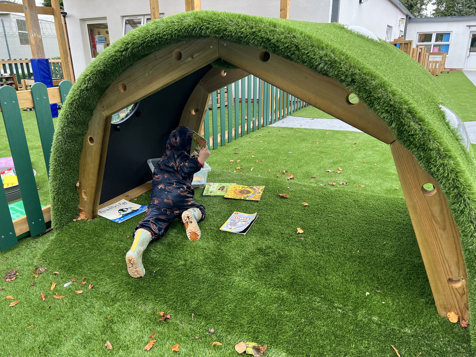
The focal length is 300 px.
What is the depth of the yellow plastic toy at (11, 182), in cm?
331.1
